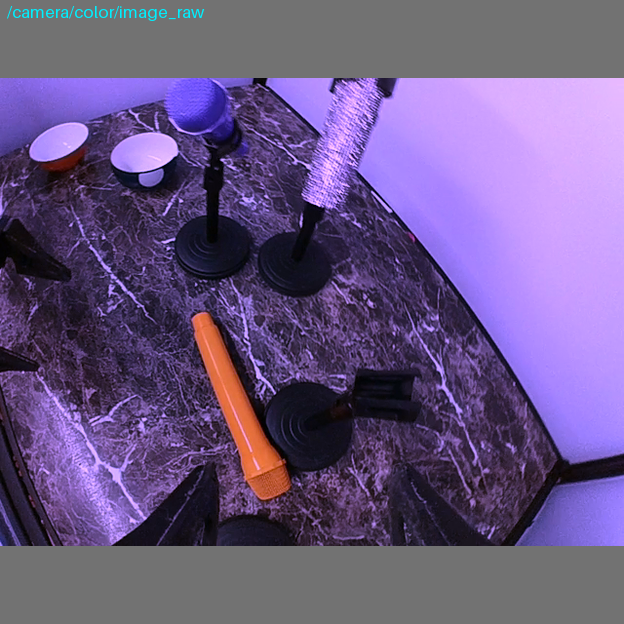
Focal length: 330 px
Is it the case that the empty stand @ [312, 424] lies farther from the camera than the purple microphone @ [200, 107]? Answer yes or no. Yes
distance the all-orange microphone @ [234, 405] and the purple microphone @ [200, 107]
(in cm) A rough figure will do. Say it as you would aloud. Twenty-nine centimetres
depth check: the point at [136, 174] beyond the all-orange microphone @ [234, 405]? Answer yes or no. Yes
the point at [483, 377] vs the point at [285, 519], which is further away The point at [483, 377]
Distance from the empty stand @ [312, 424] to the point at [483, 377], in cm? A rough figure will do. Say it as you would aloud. Thirty-two centimetres
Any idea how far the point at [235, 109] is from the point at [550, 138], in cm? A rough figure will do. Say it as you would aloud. Sixty-three centimetres
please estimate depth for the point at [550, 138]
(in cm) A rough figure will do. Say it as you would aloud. Thirty-three centimetres
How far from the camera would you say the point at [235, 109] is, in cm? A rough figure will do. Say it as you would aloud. Sixty-five centimetres
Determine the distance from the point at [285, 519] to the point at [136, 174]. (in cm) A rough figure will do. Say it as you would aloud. Fifty-one centimetres
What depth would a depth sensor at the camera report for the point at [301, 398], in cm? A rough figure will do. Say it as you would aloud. Forty centimetres
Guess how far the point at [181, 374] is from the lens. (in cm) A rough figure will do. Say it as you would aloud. Thirty-nine centimetres
